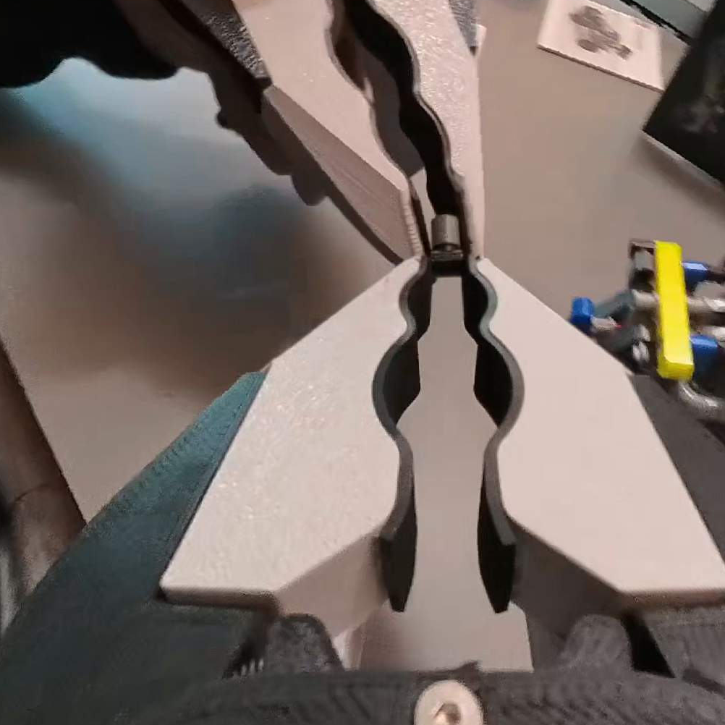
the spot at pixel 269,179 distance from lens - 27.8cm.
deeper object, the spot at pixel 378,652 vs the spot at pixel 524,75 - The spot at pixel 524,75.
further back: the spot at pixel 705,365 or the spot at pixel 673,194 - The spot at pixel 673,194.
the spot at pixel 477,582 depth from viewpoint - 18.1cm.
camera depth of the spot at pixel 431,49 - 16.0cm.
Euclidean distance the spot at pixel 524,75 to the spot at pixel 477,582 - 35.1cm.
